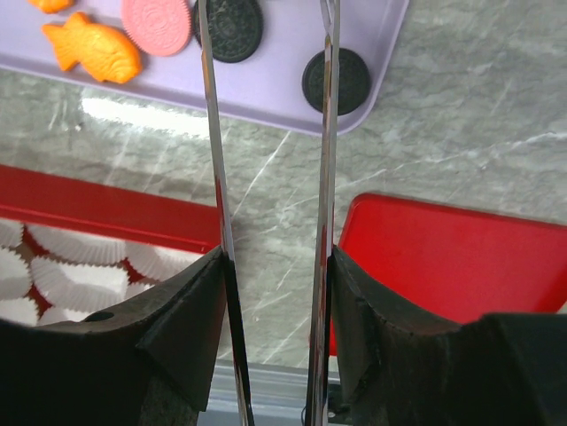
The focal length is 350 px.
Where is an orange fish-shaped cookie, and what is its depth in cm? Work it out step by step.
Location: (97, 46)
Opposite edges: (42, 26), (137, 74)
Size in pixels = √((137 - 42)² + (74 - 26)²) = 106 px
Actual size ≈ 6.6 cm
Distance from the camera = focal length · actual size / size in pixels = 350 · 6.6 / 106 = 21.8 cm
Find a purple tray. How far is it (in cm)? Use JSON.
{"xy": [259, 89], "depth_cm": 25.4}
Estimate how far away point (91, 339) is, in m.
0.048
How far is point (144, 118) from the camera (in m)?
0.266
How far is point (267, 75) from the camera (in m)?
0.249
